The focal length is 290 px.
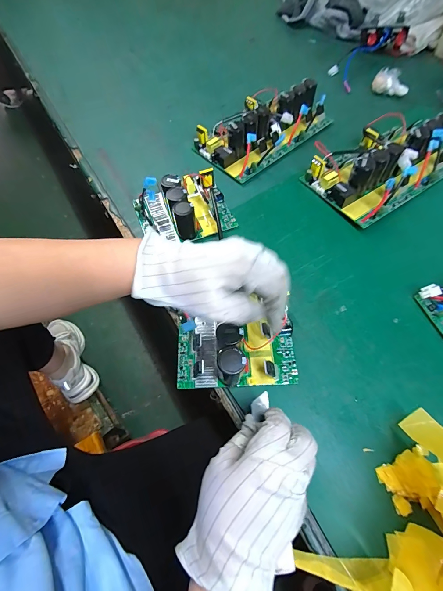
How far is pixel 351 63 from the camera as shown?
656 mm

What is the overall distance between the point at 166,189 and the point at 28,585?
42.3 centimetres

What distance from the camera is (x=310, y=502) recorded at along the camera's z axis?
0.280 metres

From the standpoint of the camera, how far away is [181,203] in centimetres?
40.3

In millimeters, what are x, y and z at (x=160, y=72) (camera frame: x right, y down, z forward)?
(-146, -534, 703)

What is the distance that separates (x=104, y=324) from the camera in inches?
46.80

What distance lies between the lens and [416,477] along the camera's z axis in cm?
27.0

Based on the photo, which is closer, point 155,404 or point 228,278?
point 228,278

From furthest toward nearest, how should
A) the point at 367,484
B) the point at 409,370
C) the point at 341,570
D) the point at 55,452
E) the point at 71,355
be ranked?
the point at 71,355
the point at 55,452
the point at 409,370
the point at 367,484
the point at 341,570

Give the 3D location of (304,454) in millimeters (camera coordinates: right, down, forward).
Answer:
(67, 128, 235)

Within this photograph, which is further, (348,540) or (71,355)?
(71,355)

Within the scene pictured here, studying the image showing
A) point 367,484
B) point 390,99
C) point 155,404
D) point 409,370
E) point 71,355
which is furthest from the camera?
point 155,404

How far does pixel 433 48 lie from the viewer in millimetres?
670

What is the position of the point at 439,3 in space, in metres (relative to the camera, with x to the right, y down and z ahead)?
(0.482, -0.645, 0.648)

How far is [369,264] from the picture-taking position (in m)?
0.409

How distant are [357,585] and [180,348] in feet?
0.878

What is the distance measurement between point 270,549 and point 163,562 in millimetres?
260

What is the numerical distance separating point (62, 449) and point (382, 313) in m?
0.477

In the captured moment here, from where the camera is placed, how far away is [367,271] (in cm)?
40.5

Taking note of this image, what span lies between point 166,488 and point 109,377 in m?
0.709

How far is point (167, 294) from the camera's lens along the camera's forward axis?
24.0 cm

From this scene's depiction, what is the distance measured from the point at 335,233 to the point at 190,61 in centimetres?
59.9

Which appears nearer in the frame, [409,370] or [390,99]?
[409,370]
